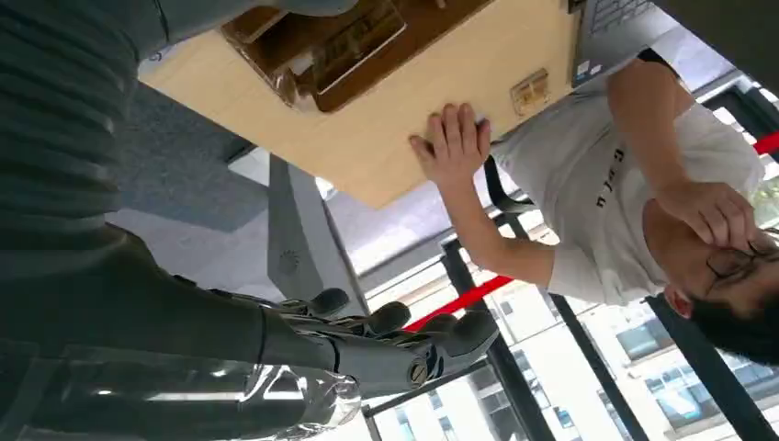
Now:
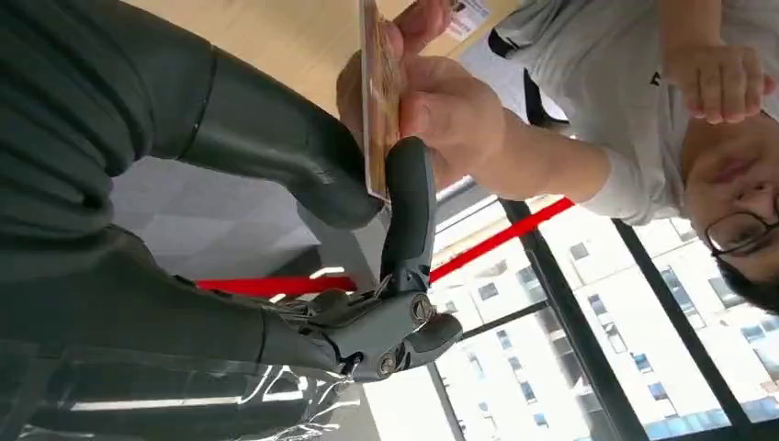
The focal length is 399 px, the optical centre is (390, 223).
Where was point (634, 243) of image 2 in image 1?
[556, 302]
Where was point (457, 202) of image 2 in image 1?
[396, 261]
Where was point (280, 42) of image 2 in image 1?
[338, 145]
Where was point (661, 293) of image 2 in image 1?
[580, 349]
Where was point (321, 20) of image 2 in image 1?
[374, 131]
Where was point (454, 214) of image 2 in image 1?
[393, 272]
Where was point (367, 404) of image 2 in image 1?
out of view
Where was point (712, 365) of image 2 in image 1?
[624, 415]
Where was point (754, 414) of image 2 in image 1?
out of view
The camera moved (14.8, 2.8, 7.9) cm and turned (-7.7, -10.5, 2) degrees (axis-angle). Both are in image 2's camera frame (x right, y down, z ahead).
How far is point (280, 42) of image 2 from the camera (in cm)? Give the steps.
In image 1: (338, 145)
Lens distortion: small
Without the rotation = (338, 145) rotated by (7.7, 10.5, -2) degrees = (407, 89)
Parallax in x = 407 − 280 = 127 px
Pixels from centre = 407 − 390 = 17 px
Depth = (focal length × move right − pixels from centre × move ahead) ÷ parallax = (399 × 14.8 − 17 × 7.9) ÷ 127 = (5905.2 − 134.3) ÷ 127 = 5770.9 ÷ 127 = 45.4 cm
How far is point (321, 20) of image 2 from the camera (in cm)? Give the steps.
In image 1: (374, 131)
Lens distortion: small
Without the rotation = (374, 131) rotated by (7.7, 10.5, -2) degrees = (444, 70)
Parallax in x = 444 − 321 = 123 px
Pixels from centre = 444 − 390 = 54 px
Depth = (focal length × move right − pixels from centre × move ahead) ÷ parallax = (399 × 14.8 − 54 × 7.9) ÷ 123 = (5905.2 − 426.6) ÷ 123 = 5478.6 ÷ 123 = 44.5 cm
